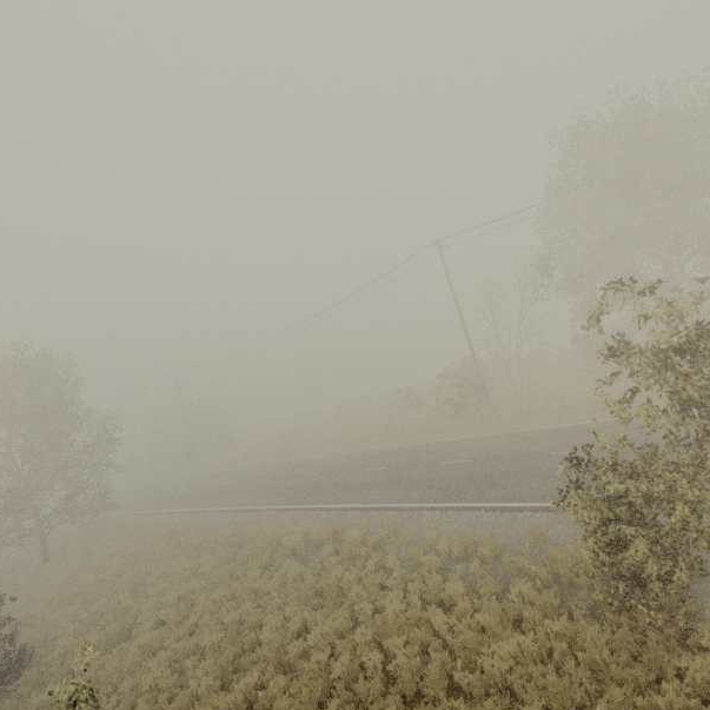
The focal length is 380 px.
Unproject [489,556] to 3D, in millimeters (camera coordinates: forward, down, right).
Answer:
(10388, 5559, 3703)

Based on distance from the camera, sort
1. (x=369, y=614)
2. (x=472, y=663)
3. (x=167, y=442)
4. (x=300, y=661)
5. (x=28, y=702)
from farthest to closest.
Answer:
(x=167, y=442)
(x=28, y=702)
(x=369, y=614)
(x=300, y=661)
(x=472, y=663)

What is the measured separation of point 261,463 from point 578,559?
94.7 feet

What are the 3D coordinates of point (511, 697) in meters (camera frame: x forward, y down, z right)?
(6.92, 6.26, 2.86)

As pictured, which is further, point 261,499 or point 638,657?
point 261,499

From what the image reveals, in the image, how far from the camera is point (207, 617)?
486 inches

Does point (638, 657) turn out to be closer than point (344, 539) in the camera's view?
Yes

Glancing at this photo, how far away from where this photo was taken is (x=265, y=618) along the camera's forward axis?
11.2m

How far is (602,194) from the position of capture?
18387 millimetres

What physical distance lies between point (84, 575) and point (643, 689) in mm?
24484

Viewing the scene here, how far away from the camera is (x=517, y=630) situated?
7.71 meters

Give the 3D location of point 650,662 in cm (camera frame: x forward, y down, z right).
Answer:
(630, 515, 494)

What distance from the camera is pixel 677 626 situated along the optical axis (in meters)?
6.62

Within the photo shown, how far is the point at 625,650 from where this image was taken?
688 cm

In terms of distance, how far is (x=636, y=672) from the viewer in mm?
6059

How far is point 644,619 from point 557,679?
7.86ft

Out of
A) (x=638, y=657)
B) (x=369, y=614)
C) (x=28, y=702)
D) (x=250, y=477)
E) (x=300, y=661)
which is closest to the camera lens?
(x=638, y=657)

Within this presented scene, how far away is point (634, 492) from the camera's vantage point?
6.49 meters

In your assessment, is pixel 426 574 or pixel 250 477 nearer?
pixel 426 574

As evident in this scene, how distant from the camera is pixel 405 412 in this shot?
33.7 meters
